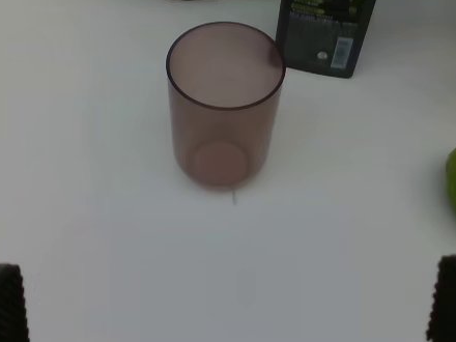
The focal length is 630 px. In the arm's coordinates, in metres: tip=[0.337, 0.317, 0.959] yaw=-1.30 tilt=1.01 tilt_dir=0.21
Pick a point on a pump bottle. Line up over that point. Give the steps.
Pump bottle: at (333, 19)
Where the gripper would land: below the image
Error right in the image ≈ 0.102 m
Error up in the image ≈ 0.262 m
Image right, in the arm's axes = (cos(yaw), sin(yaw)) = (cos(-1.30), sin(-1.30)) = (0.267, -0.964)
Image up, in the arm's axes = (-sin(yaw), cos(yaw)) = (0.964, 0.267)
Move = error right * image right + error up * image up = 0.102 * (0.267, -0.964) + 0.262 * (0.964, 0.267) = (0.280, -0.028) m
New position = tip + move = (0.337, 0.317) + (0.280, -0.028) = (0.617, 0.289) m
Length of the move = sqrt(0.280^2 + (-0.028)^2) = 0.281 m
Lined up before moving (within 0.02 m)? 0.281 >= 0.02, so no
